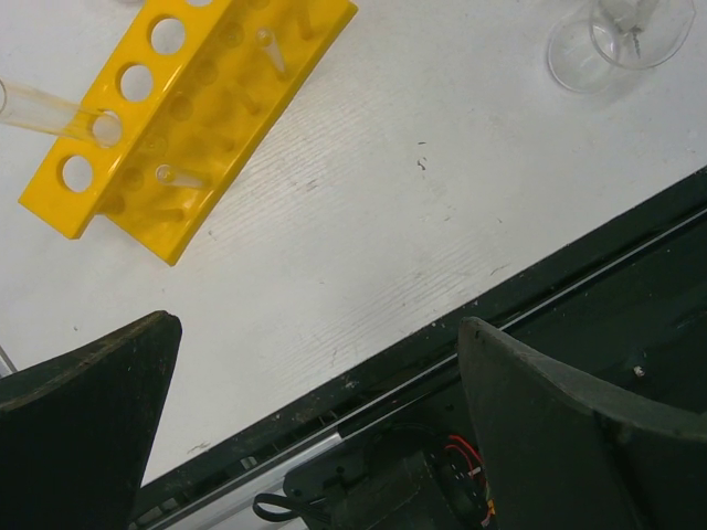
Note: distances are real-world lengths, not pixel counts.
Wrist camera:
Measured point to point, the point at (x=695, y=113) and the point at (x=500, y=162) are 14.3 cm apart.
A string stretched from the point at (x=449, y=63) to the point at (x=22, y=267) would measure 36.7 cm.
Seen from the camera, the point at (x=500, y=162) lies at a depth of 36.0 cm.
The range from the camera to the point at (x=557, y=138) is 35.8 cm.
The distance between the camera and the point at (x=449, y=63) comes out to 35.1 cm.
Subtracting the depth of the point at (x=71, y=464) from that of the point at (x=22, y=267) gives 28.1 cm.
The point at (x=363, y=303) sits 37.3 cm from the camera.
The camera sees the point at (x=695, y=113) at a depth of 35.6 cm.
